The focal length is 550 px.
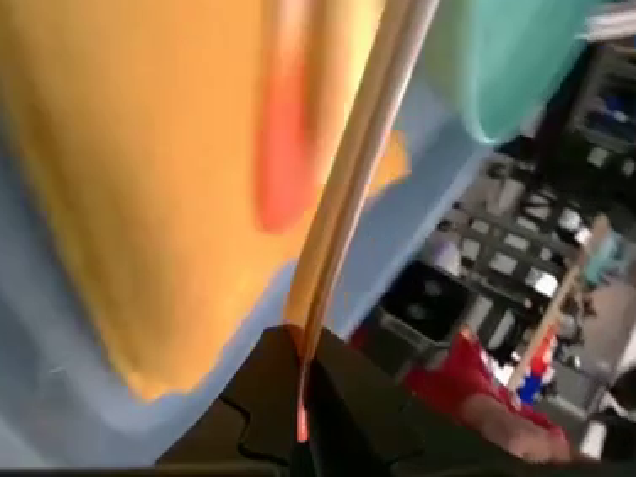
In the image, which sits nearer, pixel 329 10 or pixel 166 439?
pixel 329 10

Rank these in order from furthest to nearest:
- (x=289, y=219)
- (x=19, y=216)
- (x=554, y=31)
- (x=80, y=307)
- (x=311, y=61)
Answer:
1. (x=554, y=31)
2. (x=289, y=219)
3. (x=311, y=61)
4. (x=80, y=307)
5. (x=19, y=216)

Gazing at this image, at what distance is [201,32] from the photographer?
0.333 feet

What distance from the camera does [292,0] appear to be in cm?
12.2

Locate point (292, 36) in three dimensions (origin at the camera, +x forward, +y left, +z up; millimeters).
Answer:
(127, 6, 47)

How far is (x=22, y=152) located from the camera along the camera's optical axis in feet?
0.274

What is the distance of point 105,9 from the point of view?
79 millimetres

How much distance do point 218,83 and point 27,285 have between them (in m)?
0.055

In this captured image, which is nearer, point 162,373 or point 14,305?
point 14,305

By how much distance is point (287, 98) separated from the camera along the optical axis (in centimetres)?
13.7

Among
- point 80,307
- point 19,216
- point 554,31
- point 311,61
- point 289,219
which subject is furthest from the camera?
point 554,31

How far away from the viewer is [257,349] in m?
0.094

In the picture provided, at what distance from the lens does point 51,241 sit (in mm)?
99

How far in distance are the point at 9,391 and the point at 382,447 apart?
0.080 meters

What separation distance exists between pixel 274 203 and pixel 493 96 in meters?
0.134

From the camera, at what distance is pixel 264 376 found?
0.267ft

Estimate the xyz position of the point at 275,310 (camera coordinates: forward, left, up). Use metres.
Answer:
(0.200, 0.016, -0.027)

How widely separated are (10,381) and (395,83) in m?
0.092

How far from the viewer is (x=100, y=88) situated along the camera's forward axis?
84 mm

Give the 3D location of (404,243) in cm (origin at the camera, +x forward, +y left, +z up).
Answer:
(24.4, -3.6, -0.2)

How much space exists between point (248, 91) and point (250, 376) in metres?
0.067

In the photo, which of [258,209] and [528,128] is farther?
[528,128]

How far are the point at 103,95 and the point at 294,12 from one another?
0.056 meters
